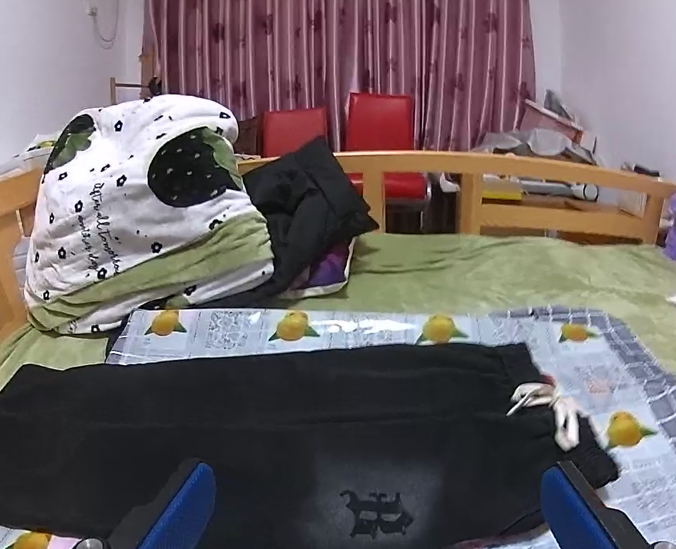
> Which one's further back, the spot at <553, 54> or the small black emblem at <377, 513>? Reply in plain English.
I think the spot at <553, 54>.
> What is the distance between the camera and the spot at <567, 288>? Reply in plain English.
Roughly 85.0 centimeters.
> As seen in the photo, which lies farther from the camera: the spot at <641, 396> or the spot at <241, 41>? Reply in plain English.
I'd go with the spot at <241, 41>.
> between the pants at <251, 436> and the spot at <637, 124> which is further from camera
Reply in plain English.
The spot at <637, 124>, it's more distant.
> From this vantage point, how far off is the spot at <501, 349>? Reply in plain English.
Roughly 57.8 centimeters from the viewpoint.
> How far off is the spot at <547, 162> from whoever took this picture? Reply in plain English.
The spot at <547, 162> sits about 104.9 centimeters away.
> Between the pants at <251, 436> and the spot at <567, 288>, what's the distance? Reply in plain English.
About 76.8 centimeters.
